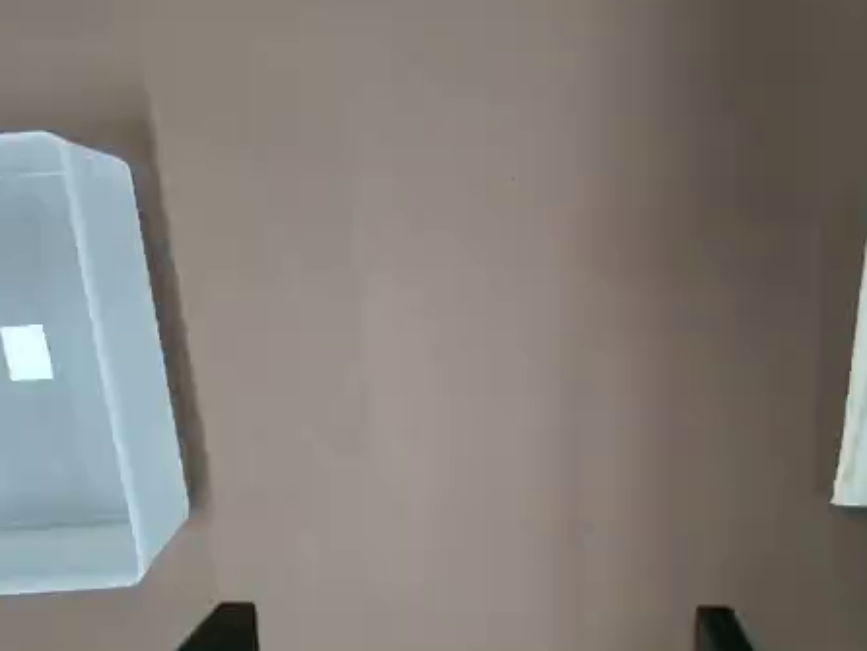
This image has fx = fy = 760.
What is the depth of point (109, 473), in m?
0.64
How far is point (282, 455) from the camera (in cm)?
63.3
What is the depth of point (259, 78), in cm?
57.0
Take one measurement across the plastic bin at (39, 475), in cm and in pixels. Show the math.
Real size ~ 33.0 cm
Edges: (41, 133), (41, 591)
Size in pixels = 591 - 133 = 458 px
